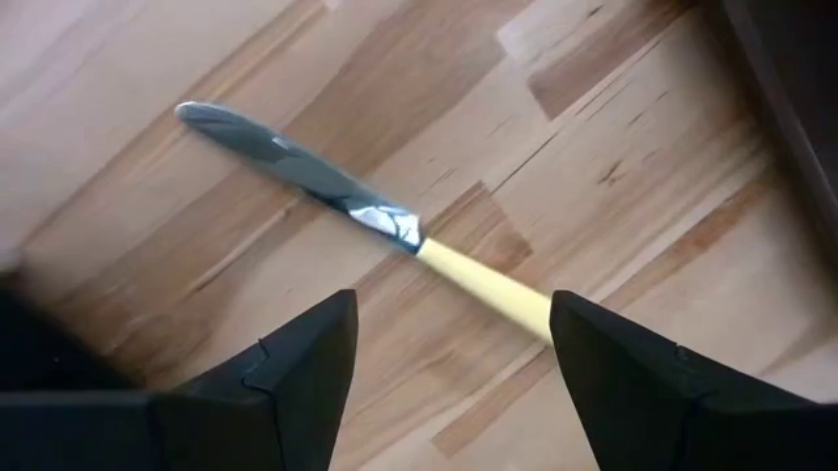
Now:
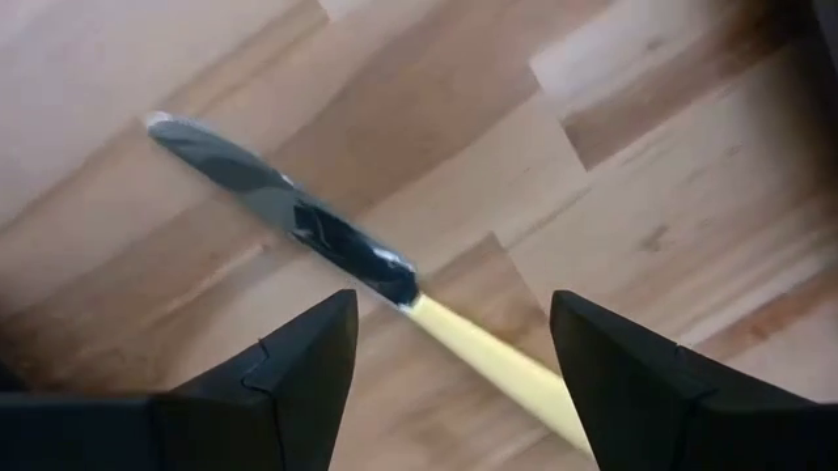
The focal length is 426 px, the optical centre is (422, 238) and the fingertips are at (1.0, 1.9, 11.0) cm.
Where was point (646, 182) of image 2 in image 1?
[598, 126]
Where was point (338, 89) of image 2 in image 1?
[339, 67]
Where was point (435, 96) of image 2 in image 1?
[421, 67]
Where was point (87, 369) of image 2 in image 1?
[136, 338]
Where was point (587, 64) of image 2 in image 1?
[542, 31]
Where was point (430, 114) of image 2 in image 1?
[418, 83]
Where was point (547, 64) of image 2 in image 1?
[511, 34]
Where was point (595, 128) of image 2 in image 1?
[554, 84]
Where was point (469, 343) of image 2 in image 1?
[471, 277]
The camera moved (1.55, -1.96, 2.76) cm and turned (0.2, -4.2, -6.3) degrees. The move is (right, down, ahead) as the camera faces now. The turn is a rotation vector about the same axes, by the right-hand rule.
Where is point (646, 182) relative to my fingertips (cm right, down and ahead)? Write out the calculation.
Same point in image 1: (598, 126)
Lens distortion: small
With the camera's turn undone = (598, 126) rotated by (-0.2, 4.2, 6.3) degrees = (647, 146)
Parallax in y = 146 - 182 = -36 px
Pixels from centre = 146 - 238 = -92 px
Depth = (focal length * move down - pixels from centre * move ahead) / parallax = (426 * (-1.96) - (-92) * 2.76) / (-36) = (-834.96 - (-253.92)) / (-36) = -581.04 / (-36) = 16.1 cm
Right of the camera = (x - centre x) * depth / focal length = (646 - 422) * 16.1 / 426 = 8.5 cm
Down from the camera = (y - centre y) * depth / focal length = (182 - 238) * 16.1 / 426 = -2.1 cm
From the fingertips = (right, down, depth) - fingertips = (8.5, -2.1, 16.1) - (1.0, 1.9, 11.0) = (7.5, -4.0, 5.1) cm
Between the fingers? no
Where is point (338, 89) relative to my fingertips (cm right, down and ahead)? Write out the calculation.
Same point in image 1: (339, 67)
Lens distortion: small
With the camera's turn undone = (339, 67) rotated by (-0.2, 4.2, 6.3) degrees = (390, 64)
Parallax in x = 390 - 338 = 52 px
Pixels from centre = 390 - 422 = -32 px
Depth = (focal length * move right - pixels from centre * move ahead) / parallax = (426 * 1.55 - (-32) * 2.76) / 52 = (660.3 - (-88.32)) / 52 = 748.62 / 52 = 14.4 cm
Right of the camera = (x - centre x) * depth / focal length = (338 - 422) * 14.4 / 426 = -2.8 cm
Down from the camera = (y - centre y) * depth / focal length = (89 - 238) * 14.4 / 426 = -5.0 cm
From the fingertips = (right, down, depth) - fingertips = (-2.8, -5.0, 14.4) - (1.0, 1.9, 11.0) = (-3.8, -6.9, 3.4) cm
Between the fingers? no
